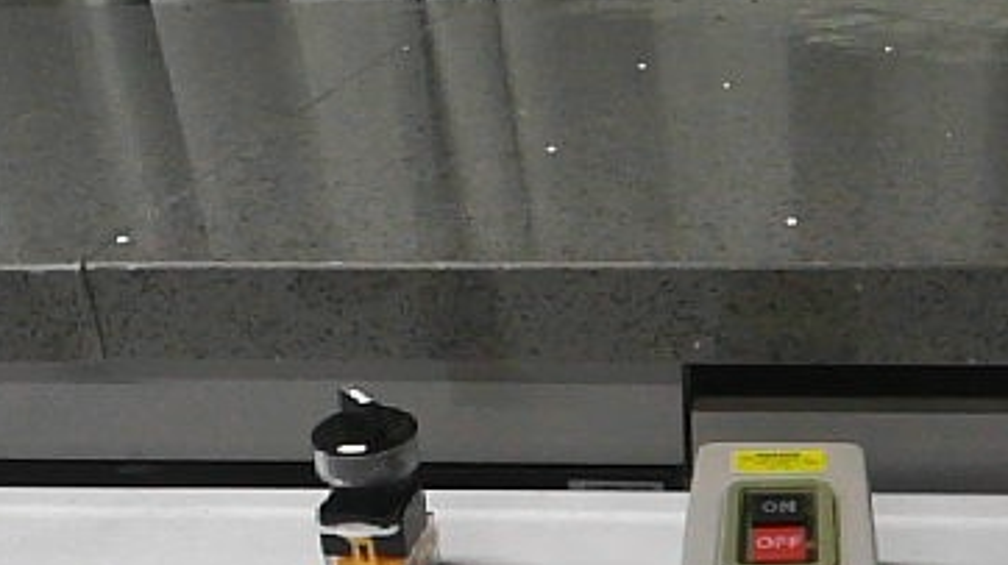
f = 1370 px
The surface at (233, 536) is 0.0 centimeters above the tabletop.
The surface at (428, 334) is 6.8 centimeters above the tabletop.
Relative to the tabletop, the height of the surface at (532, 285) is 8.7 centimeters.
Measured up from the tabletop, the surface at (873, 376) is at 4.4 centimeters.
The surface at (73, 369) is 5.1 centimeters above the tabletop.
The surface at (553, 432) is 2.1 centimeters above the tabletop.
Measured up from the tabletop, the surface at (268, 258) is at 9.5 centimeters.
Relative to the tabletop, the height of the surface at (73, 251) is 9.5 centimeters.
